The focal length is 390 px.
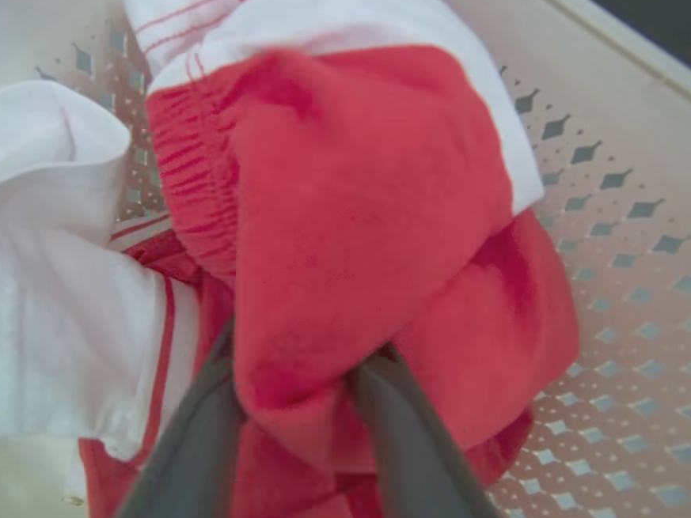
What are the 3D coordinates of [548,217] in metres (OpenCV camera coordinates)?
(0.072, -0.015, 0.143)

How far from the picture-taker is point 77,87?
0.110m

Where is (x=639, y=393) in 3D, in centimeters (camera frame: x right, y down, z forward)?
(9.3, 4.3, 12.9)

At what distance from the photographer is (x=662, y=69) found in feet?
0.330

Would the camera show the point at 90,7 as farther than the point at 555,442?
No

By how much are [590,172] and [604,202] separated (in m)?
0.011

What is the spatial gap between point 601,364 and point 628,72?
0.095 m

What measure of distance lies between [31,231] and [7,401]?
1.95 inches

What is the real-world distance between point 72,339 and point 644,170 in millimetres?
180

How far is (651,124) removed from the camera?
10.9 centimetres

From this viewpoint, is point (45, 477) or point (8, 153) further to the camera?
point (45, 477)

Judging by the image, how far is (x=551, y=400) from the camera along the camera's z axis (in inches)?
6.25

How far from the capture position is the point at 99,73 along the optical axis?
0.112 m

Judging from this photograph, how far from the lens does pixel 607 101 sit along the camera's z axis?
0.363ft

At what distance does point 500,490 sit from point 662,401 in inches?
2.82

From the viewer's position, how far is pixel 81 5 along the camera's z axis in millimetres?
97

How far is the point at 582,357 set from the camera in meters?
0.150

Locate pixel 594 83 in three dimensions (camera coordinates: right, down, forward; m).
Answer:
(0.069, -0.049, 0.110)

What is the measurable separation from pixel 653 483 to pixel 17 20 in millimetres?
213

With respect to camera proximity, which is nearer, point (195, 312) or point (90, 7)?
point (90, 7)

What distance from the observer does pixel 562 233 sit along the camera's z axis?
0.143 meters
